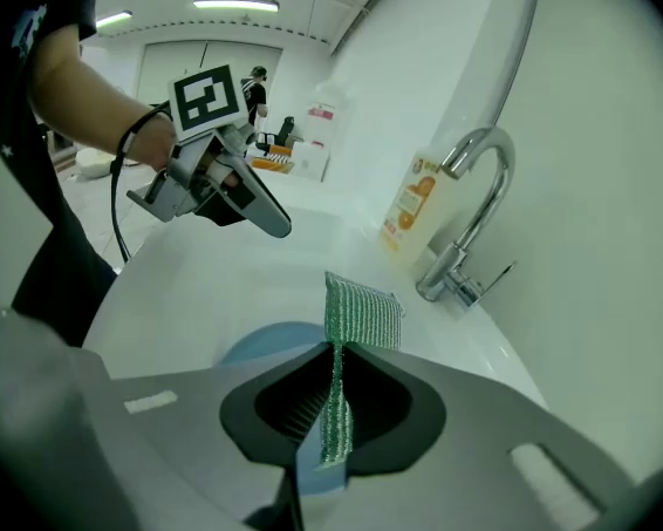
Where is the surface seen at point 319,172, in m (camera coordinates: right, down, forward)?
(-0.102, -0.713, 1.271)

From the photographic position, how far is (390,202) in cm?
48.4

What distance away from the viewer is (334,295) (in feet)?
0.40

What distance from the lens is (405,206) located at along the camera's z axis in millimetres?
297

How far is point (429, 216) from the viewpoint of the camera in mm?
269

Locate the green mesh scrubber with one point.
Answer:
(361,313)

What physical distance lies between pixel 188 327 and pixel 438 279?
41.1cm

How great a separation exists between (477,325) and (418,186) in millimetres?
249

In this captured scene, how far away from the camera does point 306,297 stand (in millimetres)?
382

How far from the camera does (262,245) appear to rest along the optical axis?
442 mm

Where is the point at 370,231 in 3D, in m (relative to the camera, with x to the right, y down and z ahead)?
(0.095, -0.083, 0.417)

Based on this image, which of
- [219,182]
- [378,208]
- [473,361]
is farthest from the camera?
[378,208]

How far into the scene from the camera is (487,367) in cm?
18.0

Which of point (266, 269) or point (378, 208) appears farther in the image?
point (378, 208)

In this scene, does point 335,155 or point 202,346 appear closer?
point 202,346

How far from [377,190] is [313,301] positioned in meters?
0.42

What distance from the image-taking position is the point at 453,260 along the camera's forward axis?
23.3 centimetres

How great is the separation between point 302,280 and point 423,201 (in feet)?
0.98
